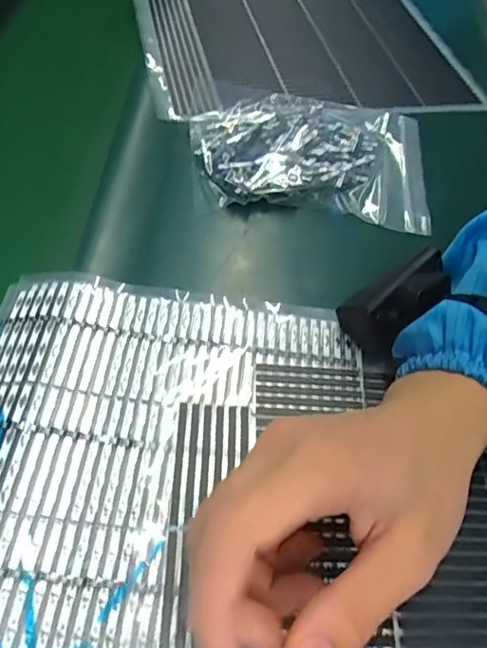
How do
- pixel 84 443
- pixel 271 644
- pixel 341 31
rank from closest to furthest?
pixel 271 644 < pixel 84 443 < pixel 341 31

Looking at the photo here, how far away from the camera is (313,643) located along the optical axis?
0.584 feet

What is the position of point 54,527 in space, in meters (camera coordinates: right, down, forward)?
(-0.084, 0.091, 0.248)

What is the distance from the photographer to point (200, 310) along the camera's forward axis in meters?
0.326

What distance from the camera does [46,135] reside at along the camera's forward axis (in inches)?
18.36

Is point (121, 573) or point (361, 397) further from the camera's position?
point (361, 397)

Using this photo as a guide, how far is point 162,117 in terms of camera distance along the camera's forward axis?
1.377ft

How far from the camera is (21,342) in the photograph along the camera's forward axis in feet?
0.971

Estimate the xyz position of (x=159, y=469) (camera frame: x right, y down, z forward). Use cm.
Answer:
(-4.1, 7.1, 26.9)

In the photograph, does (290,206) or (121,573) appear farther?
(290,206)

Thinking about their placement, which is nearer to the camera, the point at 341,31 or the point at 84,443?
the point at 84,443

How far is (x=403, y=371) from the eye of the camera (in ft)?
0.932

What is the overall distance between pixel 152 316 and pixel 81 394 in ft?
0.198

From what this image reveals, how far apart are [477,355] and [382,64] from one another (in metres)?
0.399

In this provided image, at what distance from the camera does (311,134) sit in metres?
0.407

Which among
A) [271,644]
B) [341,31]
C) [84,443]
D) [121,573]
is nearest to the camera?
[271,644]

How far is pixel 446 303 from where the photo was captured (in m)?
0.267

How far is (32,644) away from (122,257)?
0.250 m

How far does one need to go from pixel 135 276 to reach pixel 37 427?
0.156m

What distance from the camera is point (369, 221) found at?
1.257ft

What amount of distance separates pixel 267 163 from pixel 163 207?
0.082m

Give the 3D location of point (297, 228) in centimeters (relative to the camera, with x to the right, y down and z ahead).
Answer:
(4.0, -7.1, 38.8)

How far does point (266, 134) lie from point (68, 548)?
1.012ft
